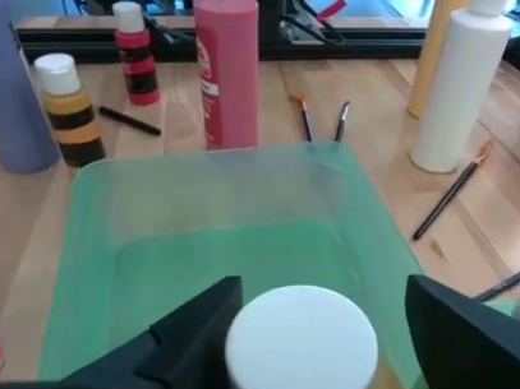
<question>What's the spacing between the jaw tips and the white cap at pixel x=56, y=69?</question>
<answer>Around 29.8 centimeters, I'd say.</answer>
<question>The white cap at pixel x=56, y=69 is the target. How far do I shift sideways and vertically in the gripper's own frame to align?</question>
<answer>You'd move 18.5 centimeters left and 5.7 centimeters up.</answer>
